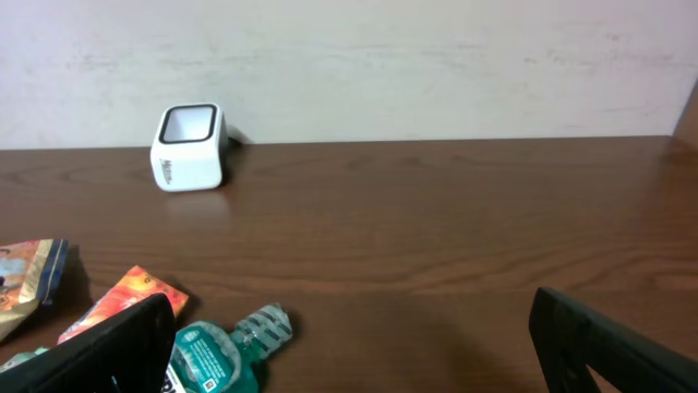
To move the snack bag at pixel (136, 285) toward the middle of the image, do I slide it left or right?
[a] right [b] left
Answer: [a]
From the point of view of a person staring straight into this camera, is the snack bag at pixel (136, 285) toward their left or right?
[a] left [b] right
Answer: [b]
